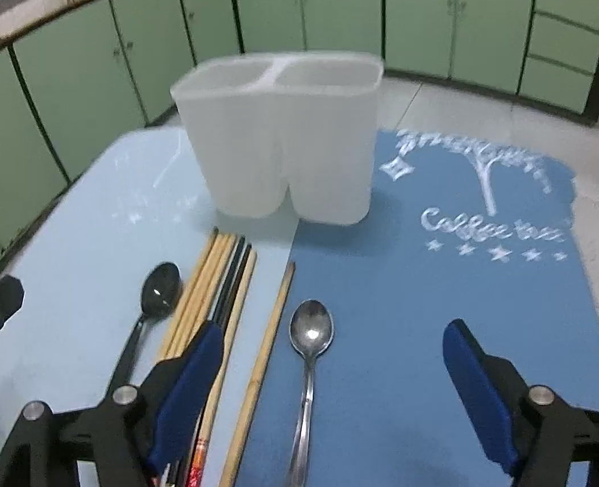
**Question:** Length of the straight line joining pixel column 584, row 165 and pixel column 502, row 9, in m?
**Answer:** I'd say 0.804 meters.

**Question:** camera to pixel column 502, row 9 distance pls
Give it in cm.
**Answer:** Somewhere near 111.8 centimeters.

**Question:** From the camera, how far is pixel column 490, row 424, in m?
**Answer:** Its depth is about 0.064 meters.

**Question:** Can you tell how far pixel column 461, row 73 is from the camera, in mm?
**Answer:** 1472 millimeters from the camera.

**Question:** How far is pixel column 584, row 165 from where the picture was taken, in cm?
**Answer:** 106.3 centimeters.

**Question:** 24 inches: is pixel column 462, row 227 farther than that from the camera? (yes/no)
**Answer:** No.

